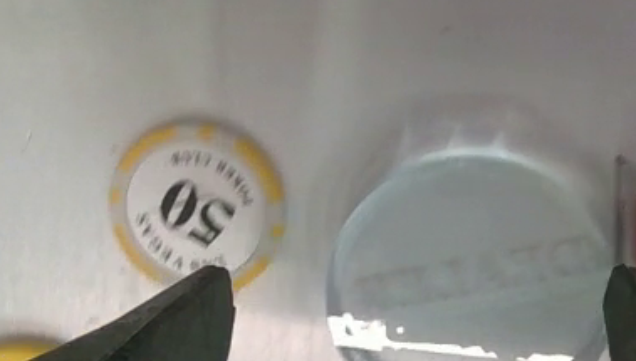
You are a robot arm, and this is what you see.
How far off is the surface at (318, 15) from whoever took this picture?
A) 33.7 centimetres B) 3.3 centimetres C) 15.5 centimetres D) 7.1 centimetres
C
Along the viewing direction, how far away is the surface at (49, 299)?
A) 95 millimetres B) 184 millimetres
B
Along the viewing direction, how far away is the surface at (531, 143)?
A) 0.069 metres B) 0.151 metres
B
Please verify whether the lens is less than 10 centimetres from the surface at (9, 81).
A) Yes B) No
B
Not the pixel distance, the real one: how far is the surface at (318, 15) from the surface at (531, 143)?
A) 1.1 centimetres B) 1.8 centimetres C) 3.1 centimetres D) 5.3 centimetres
D
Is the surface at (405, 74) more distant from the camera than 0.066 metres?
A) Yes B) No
A
